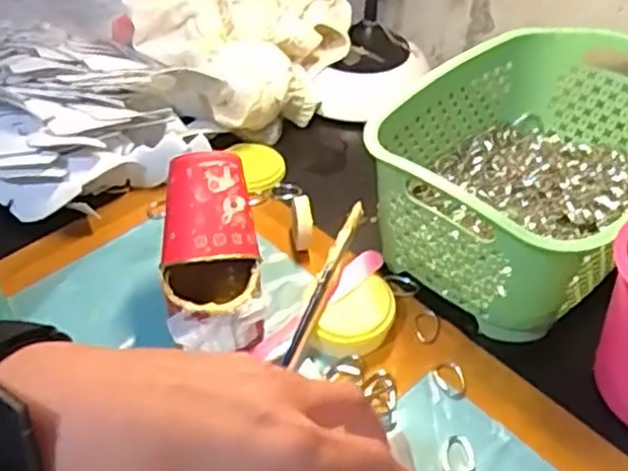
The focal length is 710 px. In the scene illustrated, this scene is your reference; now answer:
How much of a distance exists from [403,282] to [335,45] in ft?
0.97

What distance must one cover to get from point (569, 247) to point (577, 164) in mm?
215

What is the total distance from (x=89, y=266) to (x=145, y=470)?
1.217 feet

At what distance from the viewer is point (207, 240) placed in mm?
474

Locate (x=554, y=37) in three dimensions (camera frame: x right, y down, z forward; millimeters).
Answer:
(218, -179, 641)

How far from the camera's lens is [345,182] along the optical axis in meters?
0.67

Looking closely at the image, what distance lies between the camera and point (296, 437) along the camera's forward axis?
0.852ft

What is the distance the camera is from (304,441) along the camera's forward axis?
0.26 meters

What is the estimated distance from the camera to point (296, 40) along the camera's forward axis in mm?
700

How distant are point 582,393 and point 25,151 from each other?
1.530ft

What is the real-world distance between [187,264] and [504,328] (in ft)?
0.77

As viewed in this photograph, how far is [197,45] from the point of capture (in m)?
0.65

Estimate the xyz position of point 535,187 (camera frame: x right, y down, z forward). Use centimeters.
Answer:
(19.2, -4.2, 62.0)

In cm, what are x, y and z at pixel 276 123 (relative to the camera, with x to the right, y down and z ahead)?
(-3.8, -11.3, 70.9)

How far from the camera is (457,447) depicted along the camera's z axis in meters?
0.47

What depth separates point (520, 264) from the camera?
475 mm

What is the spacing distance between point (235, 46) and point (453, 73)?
0.683ft

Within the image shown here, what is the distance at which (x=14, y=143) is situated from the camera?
587 mm
